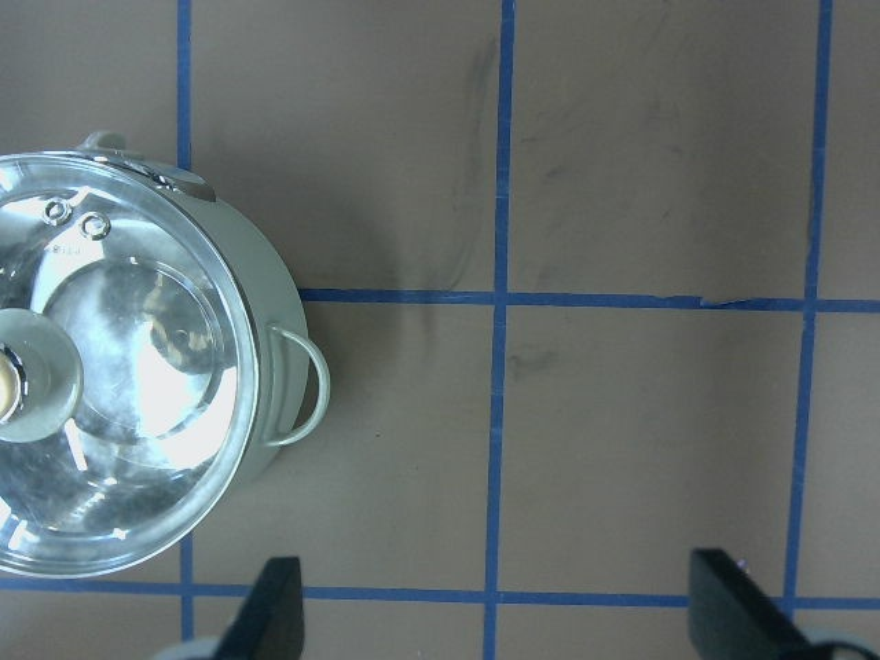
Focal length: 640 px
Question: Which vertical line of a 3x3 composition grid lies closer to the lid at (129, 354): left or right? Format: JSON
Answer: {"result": "left"}

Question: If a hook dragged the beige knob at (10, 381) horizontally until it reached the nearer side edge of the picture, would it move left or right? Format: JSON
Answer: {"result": "left"}

